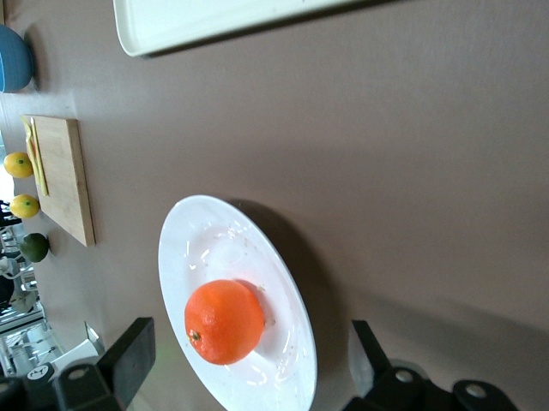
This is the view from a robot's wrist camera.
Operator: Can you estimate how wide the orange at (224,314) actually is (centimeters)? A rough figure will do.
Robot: 7
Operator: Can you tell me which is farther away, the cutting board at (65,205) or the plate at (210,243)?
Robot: cutting board
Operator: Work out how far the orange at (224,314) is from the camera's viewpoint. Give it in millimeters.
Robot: 275
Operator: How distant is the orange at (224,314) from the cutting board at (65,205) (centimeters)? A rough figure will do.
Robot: 57
